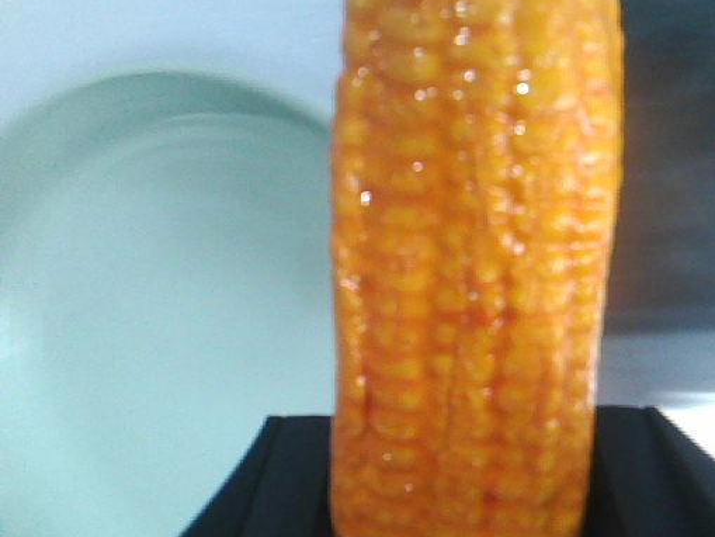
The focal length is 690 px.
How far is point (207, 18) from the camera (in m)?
0.221
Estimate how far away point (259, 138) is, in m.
0.213
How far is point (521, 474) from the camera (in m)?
0.090
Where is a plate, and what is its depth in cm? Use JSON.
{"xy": [166, 298], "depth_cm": 23.1}
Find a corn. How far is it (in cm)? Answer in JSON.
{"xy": [475, 152], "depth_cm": 8.5}
